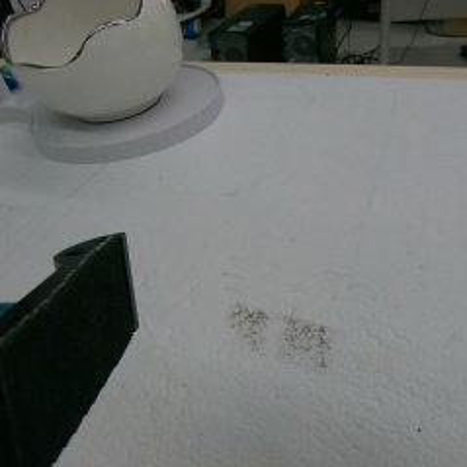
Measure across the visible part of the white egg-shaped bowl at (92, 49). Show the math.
Real span ≈ 12.6 cm
Edge pixels: (6, 59), (180, 59)
Span in the image = 180 - 6 = 174 px
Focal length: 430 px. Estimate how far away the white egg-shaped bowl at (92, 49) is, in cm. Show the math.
Depth = focal length · real span / span in the image = 430 · 12.6 / 174 = 31.1 cm
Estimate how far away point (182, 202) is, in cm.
27.4
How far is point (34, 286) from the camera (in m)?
0.227
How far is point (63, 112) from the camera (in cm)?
33.1
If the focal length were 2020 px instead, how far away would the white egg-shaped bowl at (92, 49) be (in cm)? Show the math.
Depth = focal length · real span / span in the image = 2020 · 12.6 / 174 = 146.3 cm
